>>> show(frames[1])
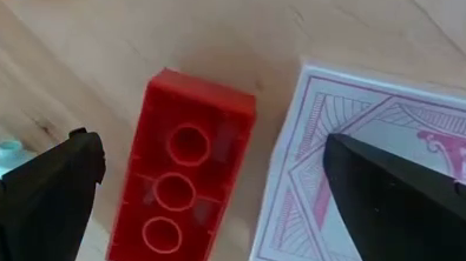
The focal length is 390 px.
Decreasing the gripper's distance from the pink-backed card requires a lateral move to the right.
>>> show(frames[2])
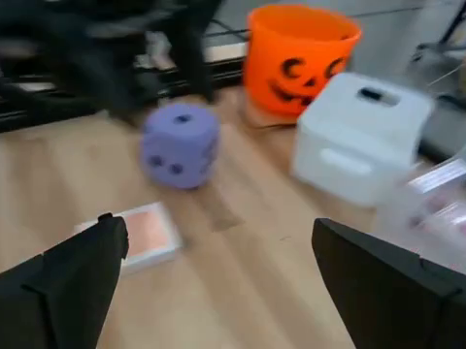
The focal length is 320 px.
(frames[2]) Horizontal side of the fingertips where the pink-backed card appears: left
